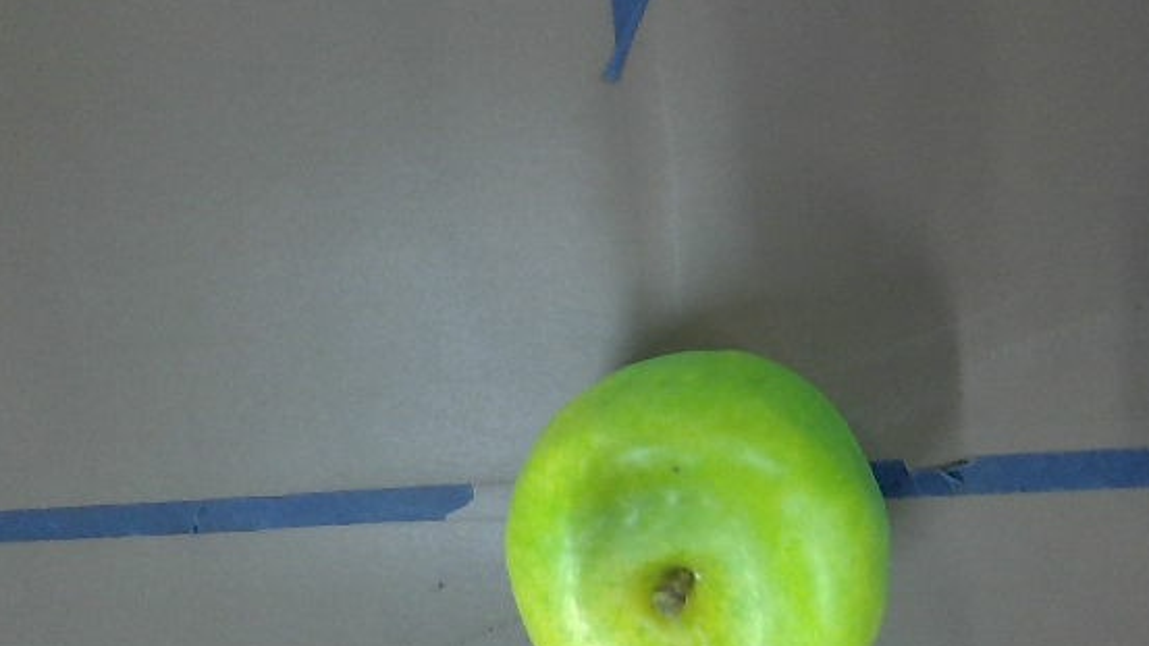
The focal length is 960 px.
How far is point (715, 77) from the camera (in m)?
0.210
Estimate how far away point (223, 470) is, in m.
0.261
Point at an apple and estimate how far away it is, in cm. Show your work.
Location: (695, 534)
Opposite edges: (505, 548), (888, 548)
Apparent span = 888 - 505 = 383 px
Physical span ≈ 7.5 cm
Depth = focal length * physical span / apparent span = 960 * 7.5 / 383 = 18.8 cm
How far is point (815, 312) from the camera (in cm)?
22.2
